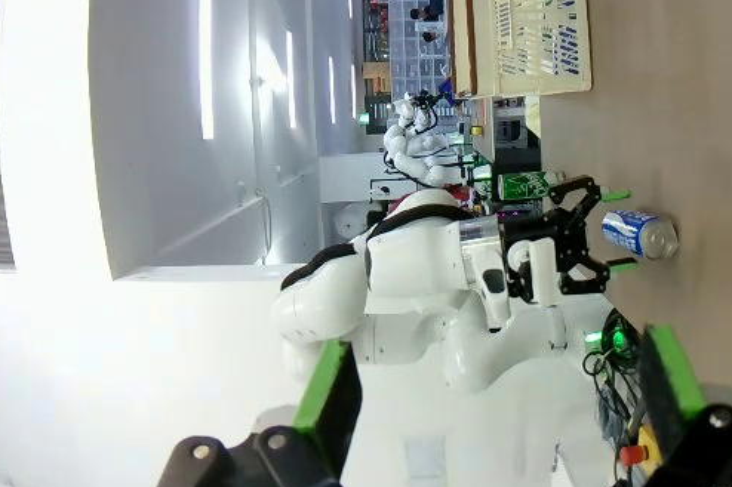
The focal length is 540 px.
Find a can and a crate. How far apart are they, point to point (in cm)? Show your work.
Can: at (646, 233), depth ≈ 56.6 cm
Crate: at (519, 22), depth ≈ 80.3 cm
Gap in the image plane ≈ 31.9 cm
Depth gap = 80.3 − 56.6 = 23.7 cm
Distance = √(gap in the image plane² + depth gap²) = √(31.9² + 23.7²) = 39.7 cm
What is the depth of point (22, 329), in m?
1.54
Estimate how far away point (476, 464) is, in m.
1.48
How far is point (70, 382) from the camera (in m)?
1.53
